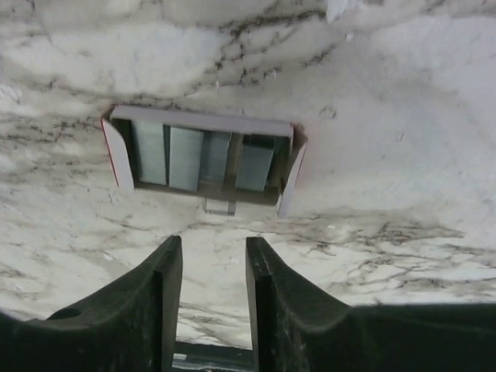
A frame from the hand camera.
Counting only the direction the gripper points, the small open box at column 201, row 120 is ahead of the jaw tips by 2.5 centimetres.
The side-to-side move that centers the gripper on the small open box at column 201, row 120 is 0.3 centimetres to the left.
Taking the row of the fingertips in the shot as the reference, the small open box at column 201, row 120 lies above it.
